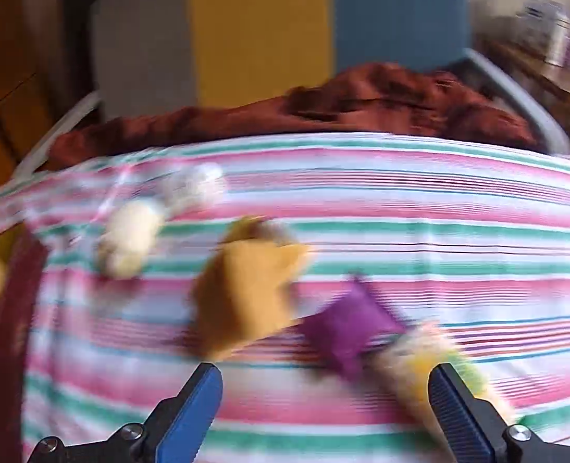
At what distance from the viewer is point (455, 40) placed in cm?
66.9

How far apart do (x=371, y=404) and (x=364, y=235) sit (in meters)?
0.145

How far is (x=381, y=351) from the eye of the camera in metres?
0.187

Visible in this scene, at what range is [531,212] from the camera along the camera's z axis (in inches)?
10.74

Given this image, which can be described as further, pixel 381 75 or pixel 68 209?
pixel 381 75

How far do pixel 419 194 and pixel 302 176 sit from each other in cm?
12.2

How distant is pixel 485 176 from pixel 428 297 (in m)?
0.192

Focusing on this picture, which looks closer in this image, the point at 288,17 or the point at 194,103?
the point at 288,17

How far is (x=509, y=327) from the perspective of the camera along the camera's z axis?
0.639ft

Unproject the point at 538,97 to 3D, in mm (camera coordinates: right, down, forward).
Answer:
(648, -394, 602)

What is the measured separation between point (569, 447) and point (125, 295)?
30.5 centimetres

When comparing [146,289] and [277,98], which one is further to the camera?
[277,98]

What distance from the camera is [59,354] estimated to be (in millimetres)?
216

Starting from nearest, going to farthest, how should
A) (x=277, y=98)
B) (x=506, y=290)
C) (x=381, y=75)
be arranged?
(x=506, y=290) < (x=381, y=75) < (x=277, y=98)

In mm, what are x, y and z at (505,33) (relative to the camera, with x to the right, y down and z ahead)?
(770, -792, 821)

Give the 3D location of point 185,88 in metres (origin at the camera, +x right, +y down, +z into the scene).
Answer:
(-0.300, -0.427, 0.851)

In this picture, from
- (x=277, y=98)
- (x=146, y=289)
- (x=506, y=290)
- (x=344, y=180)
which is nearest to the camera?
(x=506, y=290)

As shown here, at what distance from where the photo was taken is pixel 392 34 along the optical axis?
0.693 m

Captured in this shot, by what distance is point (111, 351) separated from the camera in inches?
8.65

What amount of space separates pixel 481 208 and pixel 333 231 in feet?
0.515

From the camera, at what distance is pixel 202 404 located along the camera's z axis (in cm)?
9.3

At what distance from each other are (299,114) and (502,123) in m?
0.354

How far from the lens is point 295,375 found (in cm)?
19.7
